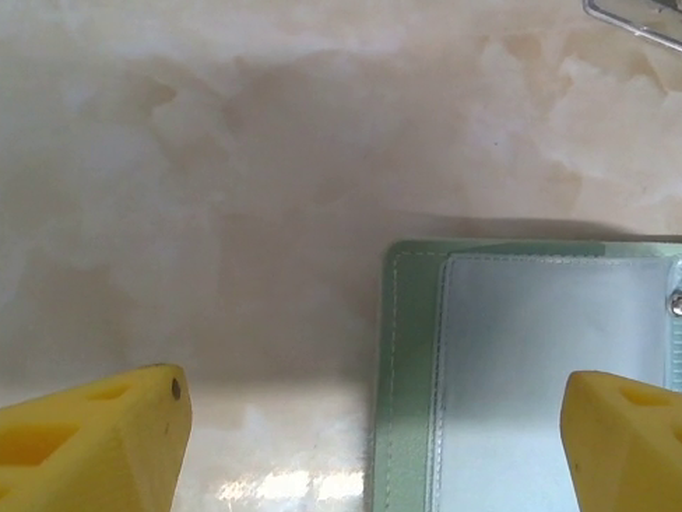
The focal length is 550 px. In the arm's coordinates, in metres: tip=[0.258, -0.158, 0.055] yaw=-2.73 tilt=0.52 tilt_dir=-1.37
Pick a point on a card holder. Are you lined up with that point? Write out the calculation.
Card holder: at (551, 386)
Going straight down, the gripper lands at: (354, 340)
Gap right in the image ≈ 0.051 m
Gap up in the image ≈ -0.013 m
Image right, in the arm's axes = (cos(yaw), sin(yaw)) = (cos(-2.73), sin(-2.73)) = (-0.916, -0.400)
Image up, in the arm's axes = (-sin(yaw), cos(yaw)) = (0.400, -0.916)
Move = gap right × image right + gap up × image up = 0.051 × (-0.916, -0.400) + (-0.013) × (0.400, -0.916) = (-0.052, -0.008) m
Goal = tip + move = (0.258, -0.158) + (-0.052, -0.008) = (0.206, -0.166) m
Distance to move = √((-0.052)² + (-0.008)²) = 0.053 m
Lined up (within 0.02 m)? 0.053 ≥ 0.02, so no
